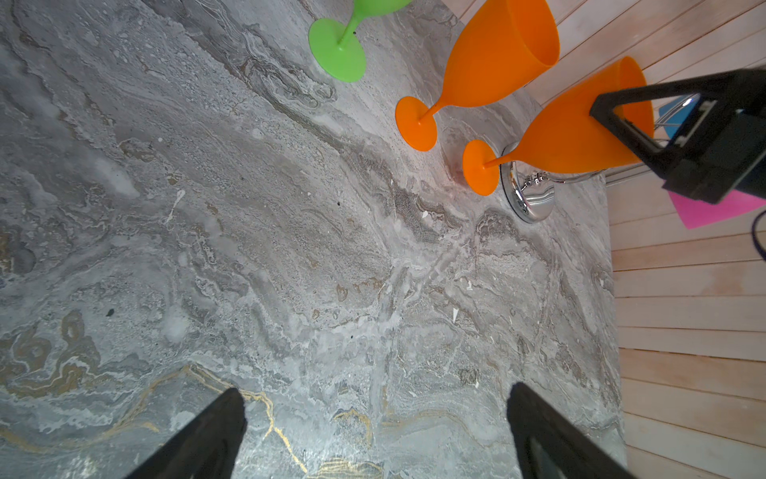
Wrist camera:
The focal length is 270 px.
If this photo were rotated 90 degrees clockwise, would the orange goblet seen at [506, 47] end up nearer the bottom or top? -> bottom
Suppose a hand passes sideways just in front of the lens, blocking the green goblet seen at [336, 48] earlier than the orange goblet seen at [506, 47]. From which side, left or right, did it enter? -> left
